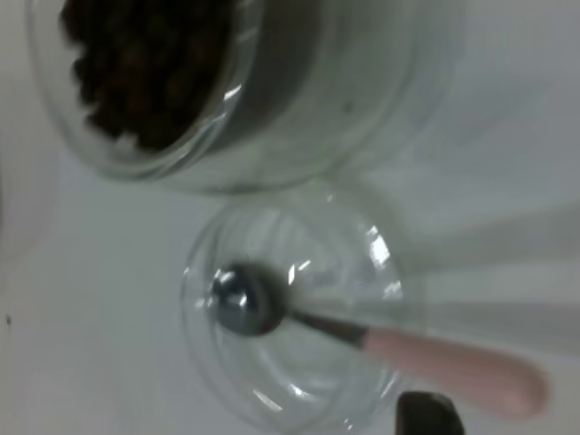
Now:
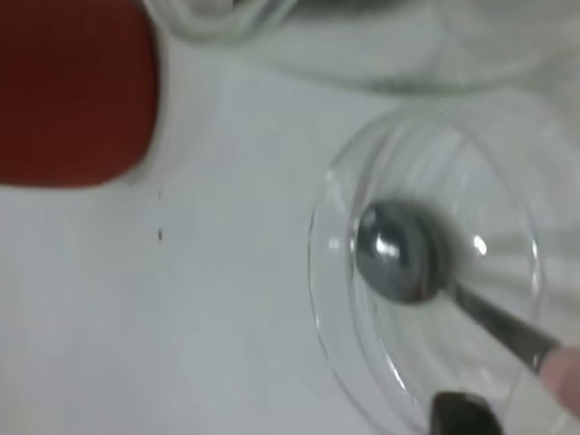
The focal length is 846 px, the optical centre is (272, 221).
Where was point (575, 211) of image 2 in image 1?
[361, 249]
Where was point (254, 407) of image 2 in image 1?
out of view
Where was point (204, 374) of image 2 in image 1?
out of view
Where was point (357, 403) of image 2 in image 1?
[229, 418]
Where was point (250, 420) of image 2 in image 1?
out of view
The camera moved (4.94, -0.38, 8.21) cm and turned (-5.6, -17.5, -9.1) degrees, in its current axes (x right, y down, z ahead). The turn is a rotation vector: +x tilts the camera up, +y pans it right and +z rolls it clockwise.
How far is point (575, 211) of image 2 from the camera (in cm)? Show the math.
Match in image 1: (361, 249)
Lens distortion: small
Corrected for the turn = (361, 249) rotated by (5.6, 17.5, 9.1) degrees = (640, 202)
Shift in x = 640 - 575 = 65 px
Pixels from centre = 640 - 272 = 368 px
Depth = (focal length * move right - pixels from centre * move ahead) / shift = (846 * 4.94 - 368 * 8.21) / 65 = (4179.24 - 3021.28) / 65 = 1157.96 / 65 = 17.8 cm
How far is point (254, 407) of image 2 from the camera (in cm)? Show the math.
Match in image 1: out of view, so can't triangulate
Estimated depth: about 29.0 cm
